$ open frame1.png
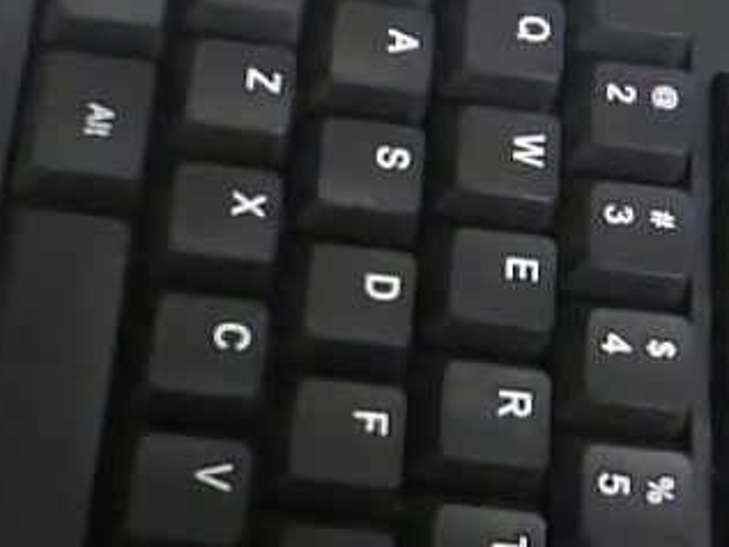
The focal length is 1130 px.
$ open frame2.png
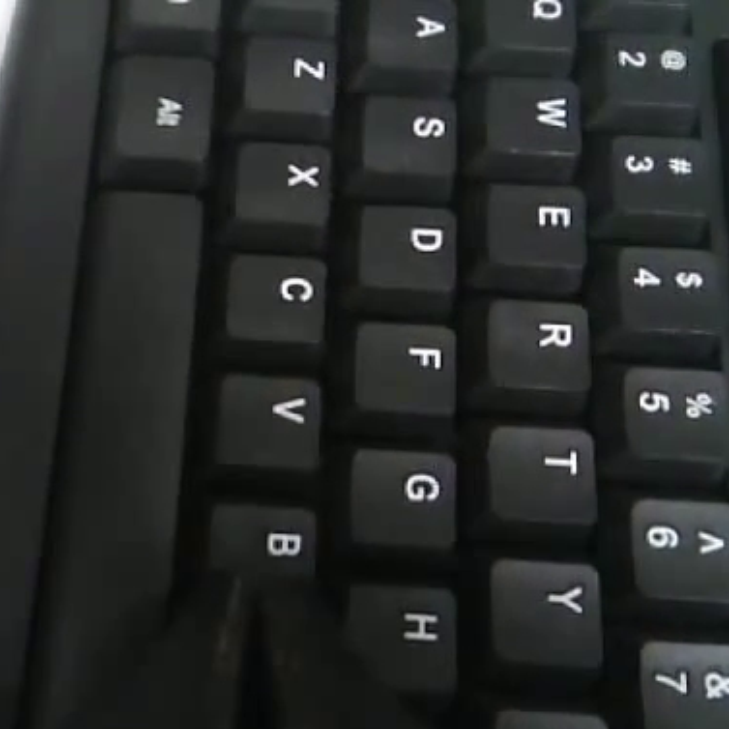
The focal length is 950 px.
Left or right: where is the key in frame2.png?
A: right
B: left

B

